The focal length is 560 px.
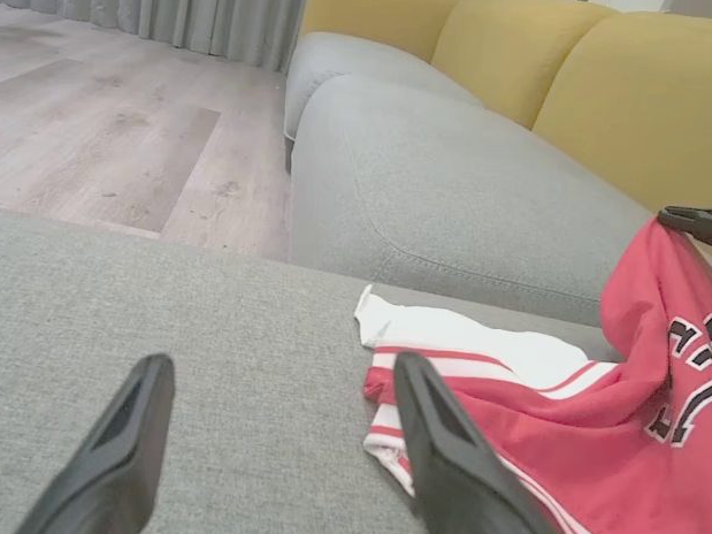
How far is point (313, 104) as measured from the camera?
4.508ft

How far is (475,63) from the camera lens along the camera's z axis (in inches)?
83.35

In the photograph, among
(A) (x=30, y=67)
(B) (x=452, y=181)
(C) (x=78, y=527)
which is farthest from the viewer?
(A) (x=30, y=67)

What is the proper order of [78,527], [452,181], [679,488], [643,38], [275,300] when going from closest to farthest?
[78,527]
[679,488]
[275,300]
[452,181]
[643,38]

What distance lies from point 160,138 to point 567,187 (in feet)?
4.168

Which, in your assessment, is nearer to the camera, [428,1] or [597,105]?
[597,105]

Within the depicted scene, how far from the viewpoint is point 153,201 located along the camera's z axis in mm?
1293

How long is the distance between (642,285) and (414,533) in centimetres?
22.3

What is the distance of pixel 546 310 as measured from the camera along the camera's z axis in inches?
23.65

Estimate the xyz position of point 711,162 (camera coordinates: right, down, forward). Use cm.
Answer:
(56.6, -16.3, 99.1)

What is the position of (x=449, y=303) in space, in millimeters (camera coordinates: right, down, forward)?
(63, 26, 398)

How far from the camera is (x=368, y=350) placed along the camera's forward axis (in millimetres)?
294

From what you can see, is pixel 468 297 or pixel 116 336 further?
pixel 468 297

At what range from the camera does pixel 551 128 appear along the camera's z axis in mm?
1541

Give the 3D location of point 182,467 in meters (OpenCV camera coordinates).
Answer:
(-0.060, 0.070, 0.184)

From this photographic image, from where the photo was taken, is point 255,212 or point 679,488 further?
point 255,212

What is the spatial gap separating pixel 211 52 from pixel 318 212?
290.9 cm

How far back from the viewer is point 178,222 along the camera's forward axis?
123.1cm

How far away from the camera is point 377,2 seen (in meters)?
2.607

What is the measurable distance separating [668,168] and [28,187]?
126.5 cm

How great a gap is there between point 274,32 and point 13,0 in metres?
1.486

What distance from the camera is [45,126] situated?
1.548 meters

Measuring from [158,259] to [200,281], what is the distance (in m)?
0.036
